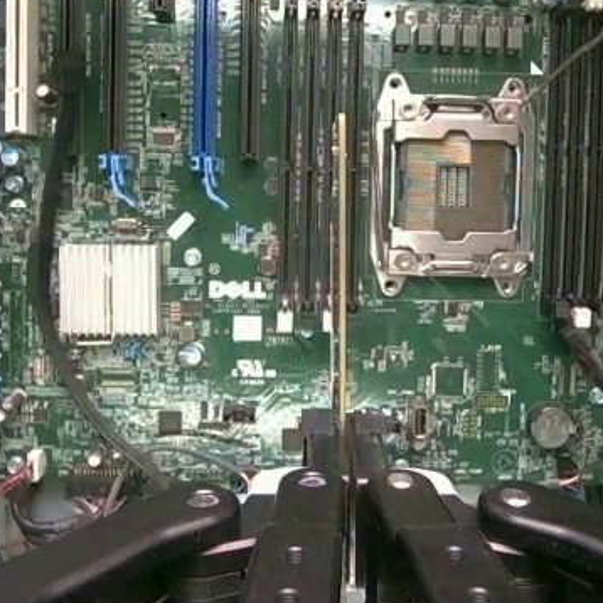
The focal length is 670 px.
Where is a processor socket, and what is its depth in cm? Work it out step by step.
Pixel: (455, 154)
Edges: (451, 276), (453, 94)
Size in pixels = √((453 − 451)² + (276 − 94)²) = 182 px
Real size ≈ 8.5 cm
Distance from the camera = focal length × real size ÷ size in pixels = 670 × 8.5 ÷ 182 = 31.3 cm
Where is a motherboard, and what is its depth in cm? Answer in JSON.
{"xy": [373, 272], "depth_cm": 31.4}
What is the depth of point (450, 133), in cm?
31.0
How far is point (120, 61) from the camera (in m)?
0.302
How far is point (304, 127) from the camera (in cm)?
30.8
